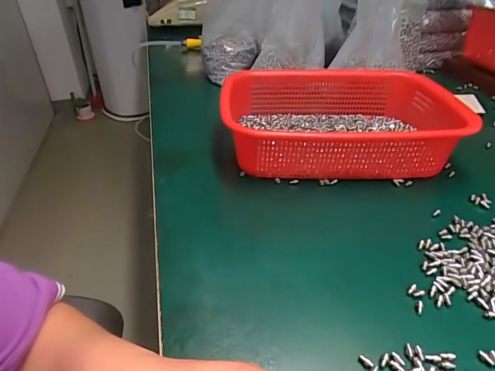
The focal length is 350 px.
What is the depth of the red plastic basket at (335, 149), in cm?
46.3
